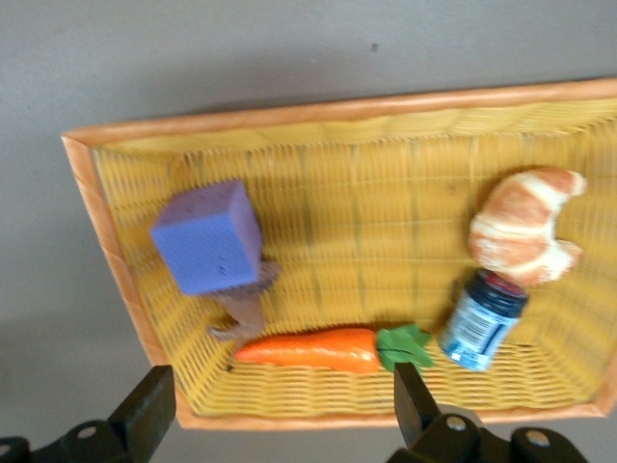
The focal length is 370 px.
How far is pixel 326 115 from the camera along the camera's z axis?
8.77 inches

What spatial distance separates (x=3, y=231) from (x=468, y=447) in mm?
414

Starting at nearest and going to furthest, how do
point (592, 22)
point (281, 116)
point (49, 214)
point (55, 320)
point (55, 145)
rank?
point (281, 116)
point (592, 22)
point (55, 145)
point (49, 214)
point (55, 320)

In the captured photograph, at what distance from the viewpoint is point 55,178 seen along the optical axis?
0.321 metres

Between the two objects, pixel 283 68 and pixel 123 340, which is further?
pixel 123 340

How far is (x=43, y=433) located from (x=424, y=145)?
21.41 inches

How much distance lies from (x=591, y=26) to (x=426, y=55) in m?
0.112

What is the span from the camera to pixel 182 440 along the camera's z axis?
0.449 m

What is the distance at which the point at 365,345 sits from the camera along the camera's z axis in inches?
13.58

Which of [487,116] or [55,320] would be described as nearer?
[487,116]

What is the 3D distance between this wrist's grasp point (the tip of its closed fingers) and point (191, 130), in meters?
0.154

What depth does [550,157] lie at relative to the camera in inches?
11.20

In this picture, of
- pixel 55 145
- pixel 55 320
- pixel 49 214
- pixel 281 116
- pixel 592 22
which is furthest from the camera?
pixel 55 320

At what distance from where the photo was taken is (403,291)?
0.348 metres

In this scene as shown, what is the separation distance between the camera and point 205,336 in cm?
36.2

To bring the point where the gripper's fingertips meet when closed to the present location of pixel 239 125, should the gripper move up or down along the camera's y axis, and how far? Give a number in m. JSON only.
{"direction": "up", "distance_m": 0.125}

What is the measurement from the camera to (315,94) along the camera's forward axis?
0.284 metres

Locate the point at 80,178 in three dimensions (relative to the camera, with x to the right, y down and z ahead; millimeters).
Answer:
(-149, -35, 240)

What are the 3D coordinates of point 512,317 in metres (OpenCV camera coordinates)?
(0.165, 0.070, 0.304)

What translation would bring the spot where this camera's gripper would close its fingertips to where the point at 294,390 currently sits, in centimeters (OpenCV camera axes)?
(-0.5, 9.3, 19.7)

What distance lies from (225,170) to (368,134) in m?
0.119

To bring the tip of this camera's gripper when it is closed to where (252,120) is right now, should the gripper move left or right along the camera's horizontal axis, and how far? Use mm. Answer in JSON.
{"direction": "left", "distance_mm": 24}

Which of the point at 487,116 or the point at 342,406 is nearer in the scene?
the point at 487,116

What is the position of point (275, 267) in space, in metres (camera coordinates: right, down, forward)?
(-0.030, 0.030, 0.322)

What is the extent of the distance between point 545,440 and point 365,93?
9.72 inches

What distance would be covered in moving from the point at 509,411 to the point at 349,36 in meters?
0.347

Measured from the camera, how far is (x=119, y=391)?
0.420m
